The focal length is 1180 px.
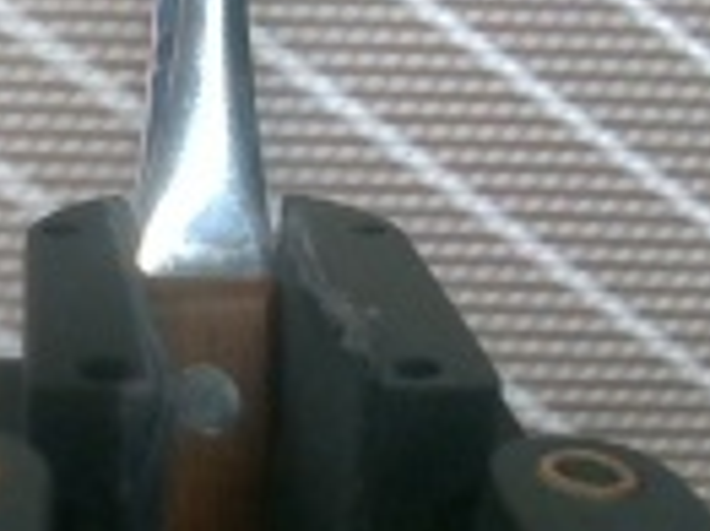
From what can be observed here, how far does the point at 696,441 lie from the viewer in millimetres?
121

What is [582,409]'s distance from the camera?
12.0 centimetres

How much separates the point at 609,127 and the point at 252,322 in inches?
1.75

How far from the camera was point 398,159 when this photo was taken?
11.9cm

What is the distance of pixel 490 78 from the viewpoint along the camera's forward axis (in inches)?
4.82

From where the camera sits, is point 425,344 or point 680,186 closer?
point 425,344

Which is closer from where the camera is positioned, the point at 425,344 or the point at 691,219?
the point at 425,344

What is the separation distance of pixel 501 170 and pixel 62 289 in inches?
1.97

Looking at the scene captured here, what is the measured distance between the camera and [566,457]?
84mm

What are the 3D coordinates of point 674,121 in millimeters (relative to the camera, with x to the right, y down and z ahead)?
(30, -14, 126)

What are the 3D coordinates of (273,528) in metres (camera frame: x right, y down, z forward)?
(-0.007, 0.022, 0.097)

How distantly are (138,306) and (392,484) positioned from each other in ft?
0.08

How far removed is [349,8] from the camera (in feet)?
0.40

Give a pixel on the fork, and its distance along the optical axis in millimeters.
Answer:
(197, 170), 103 millimeters

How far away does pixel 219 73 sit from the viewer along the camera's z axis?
0.11 m

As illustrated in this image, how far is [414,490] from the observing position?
0.271 ft

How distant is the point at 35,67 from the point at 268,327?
3.6 centimetres
